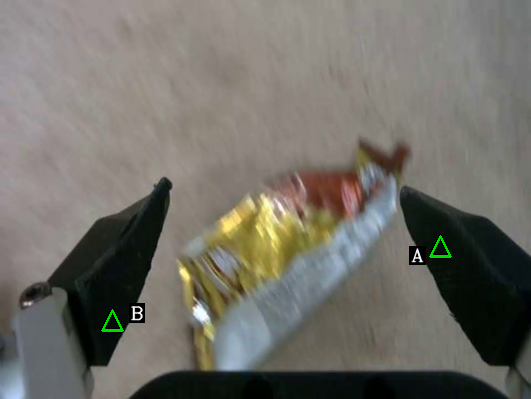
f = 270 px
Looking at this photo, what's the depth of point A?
It's about 9.9 cm away.
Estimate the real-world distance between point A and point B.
Somewhere around 11.3 cm.
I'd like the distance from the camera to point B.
Roughly 8.2 cm.
